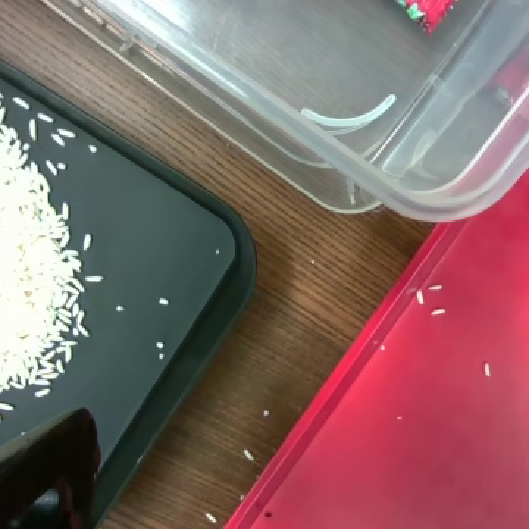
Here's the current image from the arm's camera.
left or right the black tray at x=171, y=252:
left
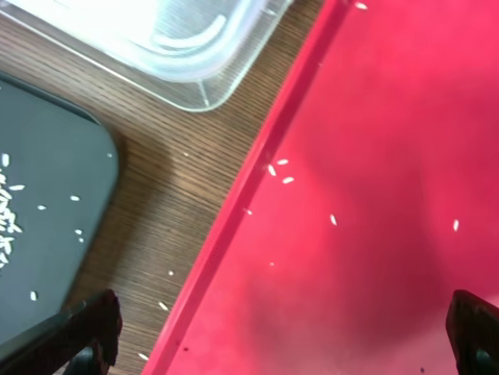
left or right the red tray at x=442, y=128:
right
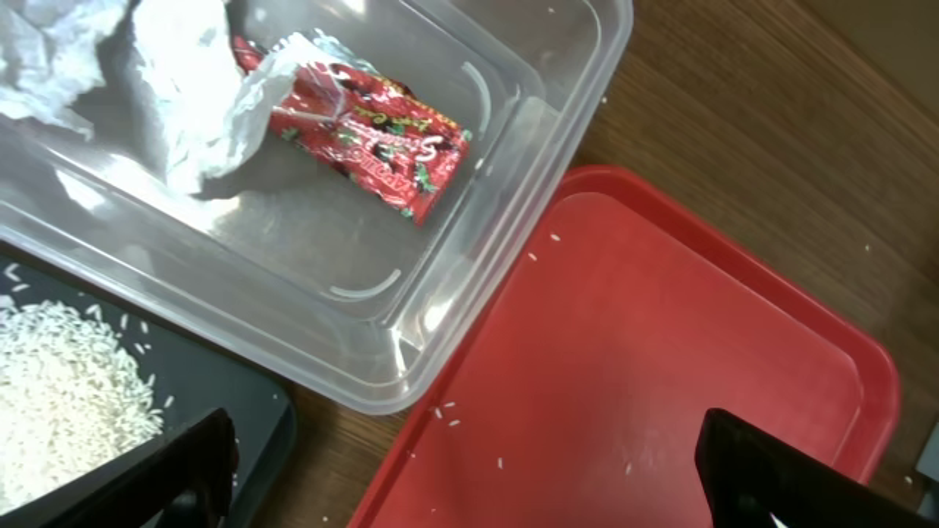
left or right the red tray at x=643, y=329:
right
